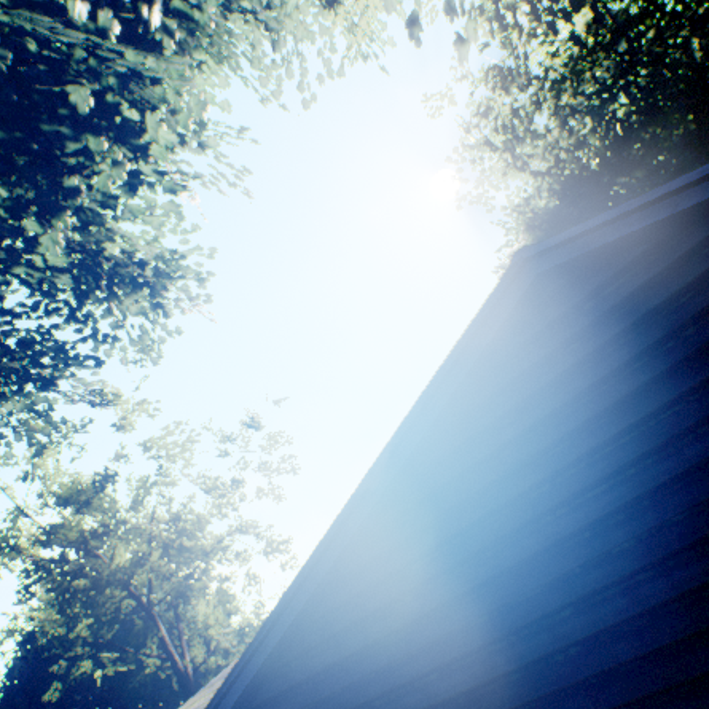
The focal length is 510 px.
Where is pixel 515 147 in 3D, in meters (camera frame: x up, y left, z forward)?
(7.86, -6.21, 20.08)

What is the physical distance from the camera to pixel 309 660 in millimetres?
5282

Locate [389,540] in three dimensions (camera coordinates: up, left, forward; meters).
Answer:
(-1.91, -0.36, 5.04)

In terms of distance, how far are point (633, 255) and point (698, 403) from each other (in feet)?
4.41

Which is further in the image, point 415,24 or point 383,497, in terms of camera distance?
point 415,24

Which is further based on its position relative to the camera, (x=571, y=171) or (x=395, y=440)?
(x=571, y=171)

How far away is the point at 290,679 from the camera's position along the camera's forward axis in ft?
17.6

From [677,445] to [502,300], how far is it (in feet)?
5.71

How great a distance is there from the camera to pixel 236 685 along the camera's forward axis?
16.9 ft

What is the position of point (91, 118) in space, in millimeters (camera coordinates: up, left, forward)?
(6047, 6794, 13915)

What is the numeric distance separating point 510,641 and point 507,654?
0.11 meters

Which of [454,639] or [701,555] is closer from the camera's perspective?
[701,555]

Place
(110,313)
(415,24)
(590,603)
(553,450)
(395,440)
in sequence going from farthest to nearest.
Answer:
1. (110,313)
2. (415,24)
3. (395,440)
4. (553,450)
5. (590,603)

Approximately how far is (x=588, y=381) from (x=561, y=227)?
578 inches

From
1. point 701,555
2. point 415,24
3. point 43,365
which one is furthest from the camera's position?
point 43,365

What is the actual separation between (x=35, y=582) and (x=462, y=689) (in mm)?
21481

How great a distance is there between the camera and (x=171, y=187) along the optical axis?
17081 mm

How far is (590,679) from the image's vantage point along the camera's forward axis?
3618 millimetres

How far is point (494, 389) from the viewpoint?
475 cm

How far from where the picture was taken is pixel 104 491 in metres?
19.4

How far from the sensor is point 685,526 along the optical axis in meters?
3.52

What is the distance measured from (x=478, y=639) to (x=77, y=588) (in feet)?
68.4

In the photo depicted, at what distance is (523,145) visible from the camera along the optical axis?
19.6 m
